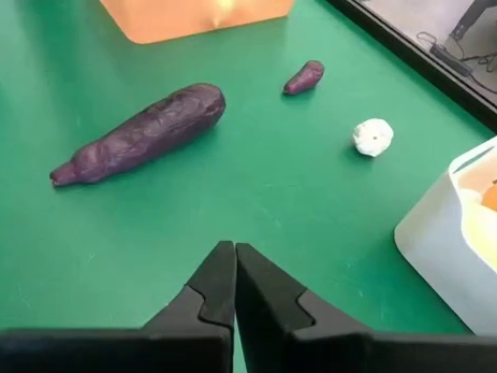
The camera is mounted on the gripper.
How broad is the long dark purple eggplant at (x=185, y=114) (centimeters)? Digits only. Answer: 4
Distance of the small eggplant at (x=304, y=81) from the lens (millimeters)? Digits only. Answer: 369
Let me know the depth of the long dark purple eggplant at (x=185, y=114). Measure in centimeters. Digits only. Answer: 29
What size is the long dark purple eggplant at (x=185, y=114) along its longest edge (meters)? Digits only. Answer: 0.16
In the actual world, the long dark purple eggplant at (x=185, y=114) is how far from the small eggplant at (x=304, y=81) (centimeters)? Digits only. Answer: 16
